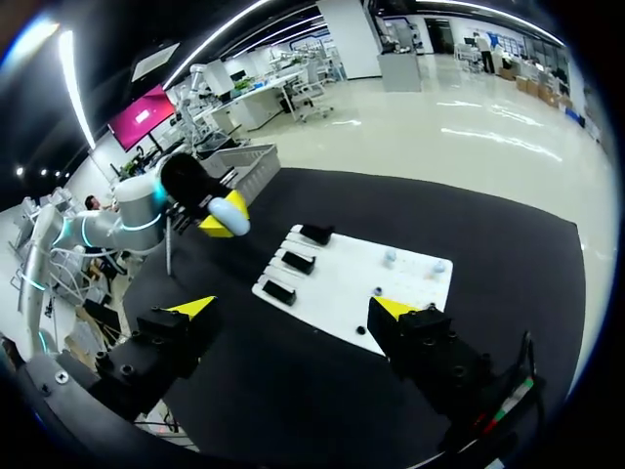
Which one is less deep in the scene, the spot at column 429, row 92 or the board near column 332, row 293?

The board near column 332, row 293

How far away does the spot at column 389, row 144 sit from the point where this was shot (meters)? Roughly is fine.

1.86 m

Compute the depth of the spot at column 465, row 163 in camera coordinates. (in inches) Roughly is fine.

53 in

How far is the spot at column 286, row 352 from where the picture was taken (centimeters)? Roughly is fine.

26 cm

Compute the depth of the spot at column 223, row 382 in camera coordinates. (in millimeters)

251 mm

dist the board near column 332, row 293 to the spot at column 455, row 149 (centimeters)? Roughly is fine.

206 cm

